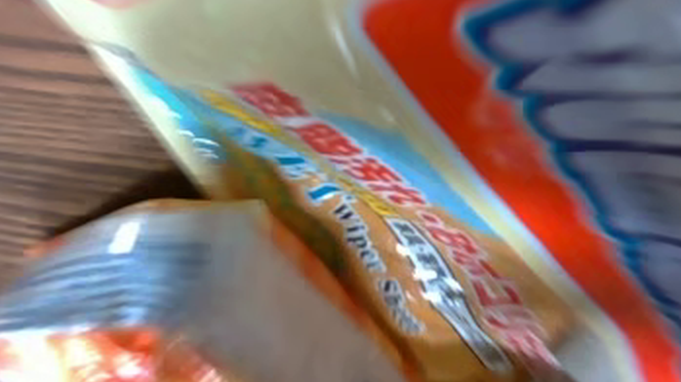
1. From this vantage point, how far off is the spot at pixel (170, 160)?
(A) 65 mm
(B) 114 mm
B
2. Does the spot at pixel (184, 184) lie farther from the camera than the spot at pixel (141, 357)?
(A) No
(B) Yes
B
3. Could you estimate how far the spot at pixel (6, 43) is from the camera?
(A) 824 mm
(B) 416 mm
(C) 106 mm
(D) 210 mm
C
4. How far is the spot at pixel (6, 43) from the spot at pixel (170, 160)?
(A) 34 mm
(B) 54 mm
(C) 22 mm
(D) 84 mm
A
